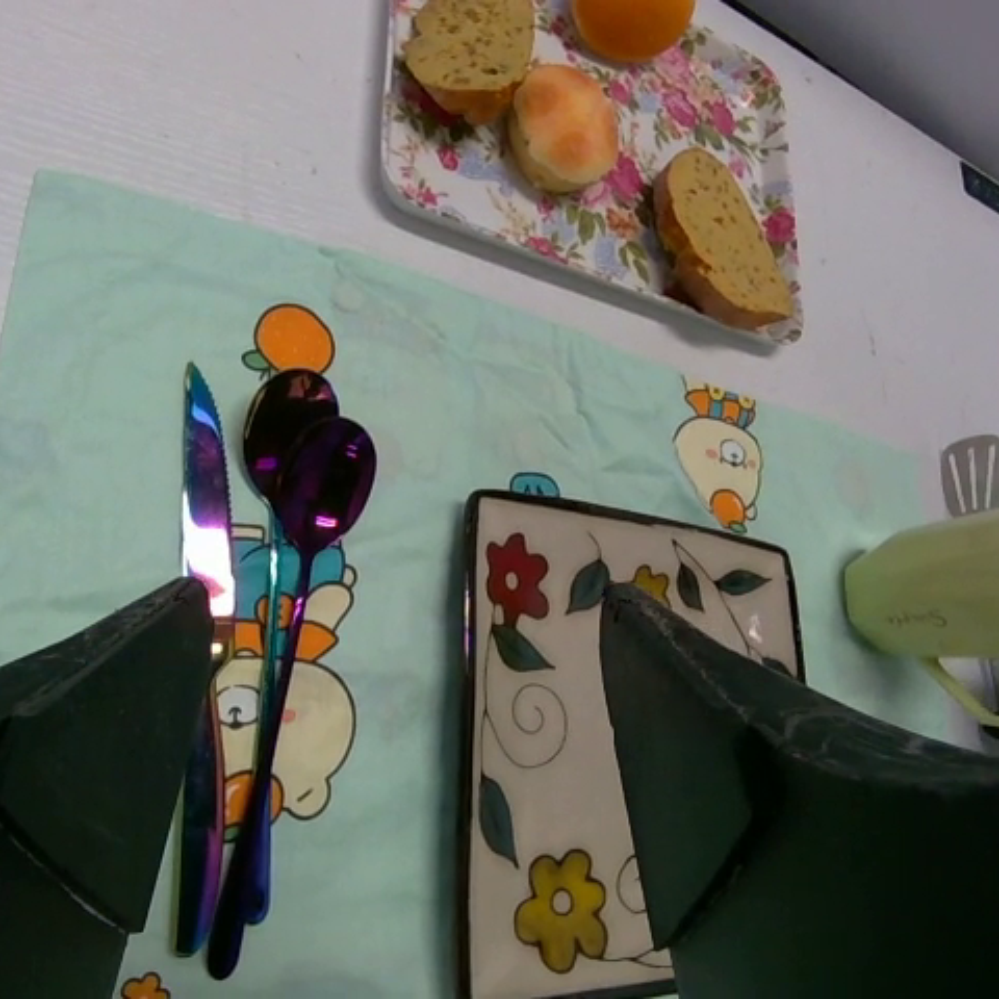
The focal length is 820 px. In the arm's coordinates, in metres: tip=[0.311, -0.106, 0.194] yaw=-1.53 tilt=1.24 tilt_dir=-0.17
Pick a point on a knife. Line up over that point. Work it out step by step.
Knife: pixel (205, 523)
Where the gripper would land: (165, 677)
Error right in the picture ≈ 0.008 m
Error up in the picture ≈ 0.059 m
Picture right, in the arm's axes = (cos(yaw), sin(yaw)) = (cos(-1.53), sin(-1.53)) = (0.041, -0.999)
Picture up, in the arm's axes = (-sin(yaw), cos(yaw)) = (0.999, 0.041)
Move = error right * picture right + error up * picture up = 0.008 * (0.041, -0.999) + 0.059 * (0.999, 0.041) = (0.059, -0.006) m
Target = tip + move = (0.311, -0.106) + (0.059, -0.006) = (0.370, -0.112) m
Length of the move = sqrt(0.059^2 + (-0.006)^2) = 0.059 m
Already lined up (within 0.02 m)? 0.059 >= 0.02, so no
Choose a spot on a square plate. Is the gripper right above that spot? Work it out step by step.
Square plate: pixel (627, 510)
Where the gripper would land: (165, 677)
Error right in the picture ≈ 0.206 m
Error up in the picture ≈ 0.088 m
Picture right, in the arm's axes = (cos(yaw), sin(yaw)) = (cos(-1.53), sin(-1.53)) = (0.041, -0.999)
Picture up, in the arm's axes = (-sin(yaw), cos(yaw)) = (0.999, 0.041)
Move = error right * picture right + error up * picture up = 0.206 * (0.041, -0.999) + 0.088 * (0.999, 0.041) = (0.096, -0.202) m
Target = tip + move = (0.311, -0.106) + (0.096, -0.202) = (0.407, -0.308) m
Length of the move = sqrt(0.096^2 + (-0.202)^2) = 0.224 m
Lined up (within 0.02 m)? 0.224 >= 0.02, so no
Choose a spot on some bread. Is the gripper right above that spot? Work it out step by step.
Bread: pixel (723, 238)
Where the gripper would land: (165, 677)
Error right in the picture ≈ 0.274 m
Error up in the picture ≈ 0.254 m
Picture right, in the arm's axes = (cos(yaw), sin(yaw)) = (cos(-1.53), sin(-1.53)) = (0.041, -0.999)
Picture up, in the arm's axes = (-sin(yaw), cos(yaw)) = (0.999, 0.041)
Move = error right * picture right + error up * picture up = 0.274 * (0.041, -0.999) + 0.254 * (0.999, 0.041) = (0.265, -0.263) m
Target = tip + move = (0.311, -0.106) + (0.265, -0.263) = (0.576, -0.369) m
Length of the move = sqrt(0.265^2 + (-0.263)^2) = 0.373 m
Lined up (within 0.02 m)? 0.373 >= 0.02, so no
